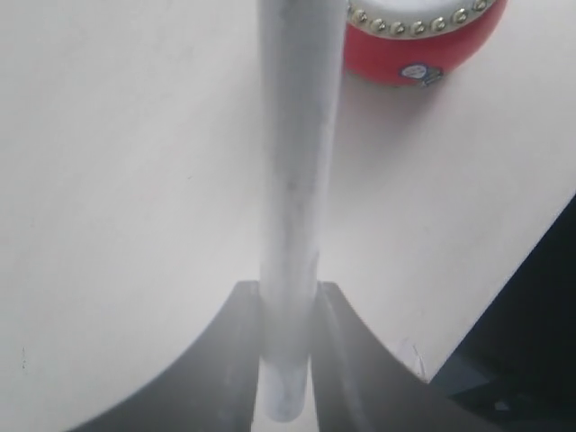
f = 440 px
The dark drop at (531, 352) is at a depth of 369 millimetres.
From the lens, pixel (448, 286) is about 339 millimetres away.
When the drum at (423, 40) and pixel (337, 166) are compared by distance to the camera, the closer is the drum at (423, 40).
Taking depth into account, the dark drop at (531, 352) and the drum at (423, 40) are 270 millimetres apart.
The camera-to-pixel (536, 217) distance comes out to 335 millimetres.
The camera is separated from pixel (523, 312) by 345 millimetres.
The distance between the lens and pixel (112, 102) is 404 millimetres.
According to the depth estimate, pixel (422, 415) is 63 millimetres from the camera.
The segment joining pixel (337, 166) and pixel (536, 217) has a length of 153 millimetres.
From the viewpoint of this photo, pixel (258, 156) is 376 millimetres away.
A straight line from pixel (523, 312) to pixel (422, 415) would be 331 millimetres long.
